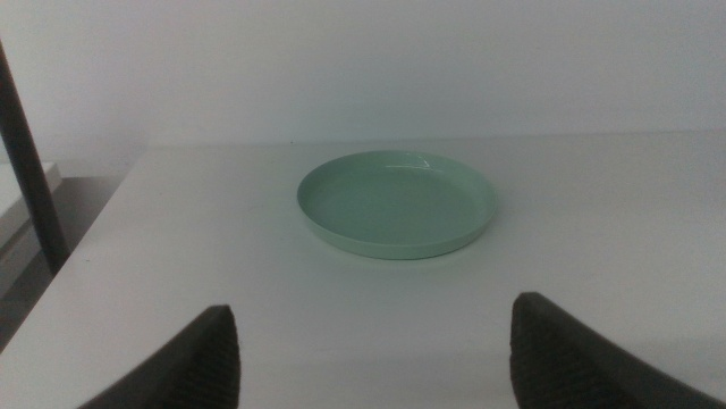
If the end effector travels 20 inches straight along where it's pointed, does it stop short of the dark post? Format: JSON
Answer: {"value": false}
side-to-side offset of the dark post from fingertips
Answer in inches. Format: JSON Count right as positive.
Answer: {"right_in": -10.5}
